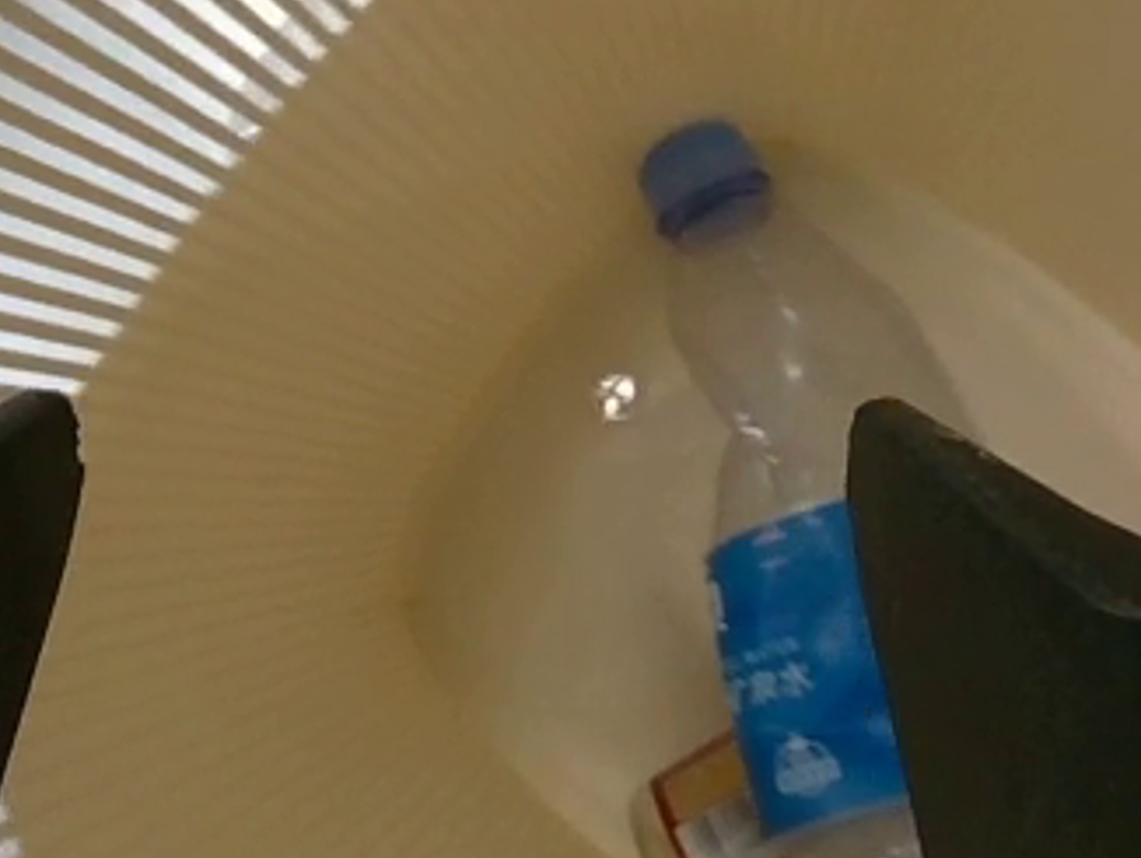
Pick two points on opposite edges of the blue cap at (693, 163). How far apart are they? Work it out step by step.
Actual size ≈ 2.4 cm
Opposite edges: (676, 130), (716, 207)
Size in pixels = √((716 - 676)² + (207 - 130)²) = 87 px
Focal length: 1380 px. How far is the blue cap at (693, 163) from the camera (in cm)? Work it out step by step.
Depth = focal length · actual size / size in pixels = 1380 · 2.4 / 87 = 38.1 cm
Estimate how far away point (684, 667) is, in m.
0.380
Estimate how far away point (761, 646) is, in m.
0.301
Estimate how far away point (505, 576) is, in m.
0.393
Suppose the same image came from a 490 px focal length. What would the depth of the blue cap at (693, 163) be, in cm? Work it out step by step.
Depth = focal length · actual size / size in pixels = 490 · 2.4 / 87 = 13.5 cm
